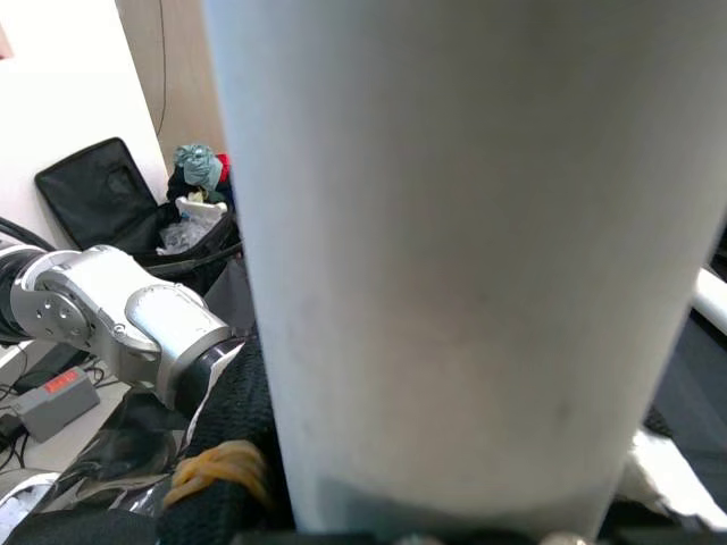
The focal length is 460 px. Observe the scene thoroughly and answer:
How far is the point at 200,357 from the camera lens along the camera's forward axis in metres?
0.218

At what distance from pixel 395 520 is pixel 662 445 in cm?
4.3

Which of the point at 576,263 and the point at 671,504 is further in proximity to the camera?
the point at 671,504

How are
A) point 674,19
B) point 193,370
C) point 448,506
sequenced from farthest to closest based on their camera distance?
point 193,370
point 448,506
point 674,19

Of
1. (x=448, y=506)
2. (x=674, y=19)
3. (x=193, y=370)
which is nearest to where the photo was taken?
(x=674, y=19)

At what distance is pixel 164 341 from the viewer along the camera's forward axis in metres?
0.222

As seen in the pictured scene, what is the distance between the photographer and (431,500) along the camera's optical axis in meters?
0.061

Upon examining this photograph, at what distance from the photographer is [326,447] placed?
2.46 inches

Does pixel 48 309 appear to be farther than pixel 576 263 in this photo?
Yes

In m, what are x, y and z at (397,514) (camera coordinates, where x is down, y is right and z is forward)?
(0.034, 0.005, 0.063)

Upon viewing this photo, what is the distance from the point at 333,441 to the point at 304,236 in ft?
0.090

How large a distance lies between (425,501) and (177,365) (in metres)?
0.184

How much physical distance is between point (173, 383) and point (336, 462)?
0.603 feet

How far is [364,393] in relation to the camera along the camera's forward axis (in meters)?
0.055

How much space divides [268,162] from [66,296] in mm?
233

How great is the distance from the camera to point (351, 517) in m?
0.066

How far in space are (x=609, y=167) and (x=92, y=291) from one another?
252mm

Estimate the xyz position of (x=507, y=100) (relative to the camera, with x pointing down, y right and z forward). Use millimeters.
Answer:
(-16, 14, 44)

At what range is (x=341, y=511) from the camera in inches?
2.63

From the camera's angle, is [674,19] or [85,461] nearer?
[674,19]

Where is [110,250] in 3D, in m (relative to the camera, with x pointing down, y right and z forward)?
(-0.010, -0.145, 0.264)

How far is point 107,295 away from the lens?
0.236m

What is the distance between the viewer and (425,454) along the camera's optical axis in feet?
0.188
